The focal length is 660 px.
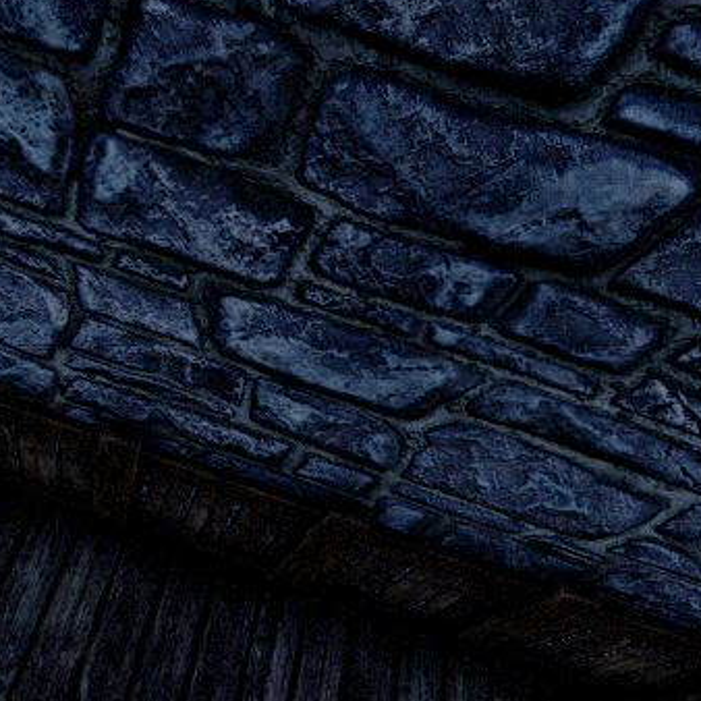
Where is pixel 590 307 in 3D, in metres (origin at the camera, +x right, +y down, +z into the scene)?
(0.54, -0.11, 1.67)

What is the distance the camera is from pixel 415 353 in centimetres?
190

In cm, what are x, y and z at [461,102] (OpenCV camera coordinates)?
(20, -47, 128)

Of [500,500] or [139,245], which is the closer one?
[139,245]

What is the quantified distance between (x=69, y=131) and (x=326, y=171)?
61cm

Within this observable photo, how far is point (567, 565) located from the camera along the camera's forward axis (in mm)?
2808

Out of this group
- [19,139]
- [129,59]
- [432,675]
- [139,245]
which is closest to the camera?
[129,59]

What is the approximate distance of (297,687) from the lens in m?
3.34

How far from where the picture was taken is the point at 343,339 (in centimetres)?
190

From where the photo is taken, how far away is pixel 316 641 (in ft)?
11.4

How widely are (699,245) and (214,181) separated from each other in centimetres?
102

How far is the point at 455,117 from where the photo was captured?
1.30 meters

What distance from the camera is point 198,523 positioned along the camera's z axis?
10.4 ft

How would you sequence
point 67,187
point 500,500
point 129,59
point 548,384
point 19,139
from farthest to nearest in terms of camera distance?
1. point 500,500
2. point 548,384
3. point 67,187
4. point 19,139
5. point 129,59

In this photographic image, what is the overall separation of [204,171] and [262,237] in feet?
0.75

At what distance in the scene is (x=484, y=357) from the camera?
1.88 meters

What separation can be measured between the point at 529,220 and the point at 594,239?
0.14 metres

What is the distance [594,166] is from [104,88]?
1005 mm

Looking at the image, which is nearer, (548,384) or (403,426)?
(548,384)

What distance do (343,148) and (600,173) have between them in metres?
0.50

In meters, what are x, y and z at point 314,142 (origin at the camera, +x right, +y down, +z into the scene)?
(-0.08, -0.44, 1.38)

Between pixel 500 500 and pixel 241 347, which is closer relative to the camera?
pixel 241 347

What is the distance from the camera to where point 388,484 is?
8.33 ft
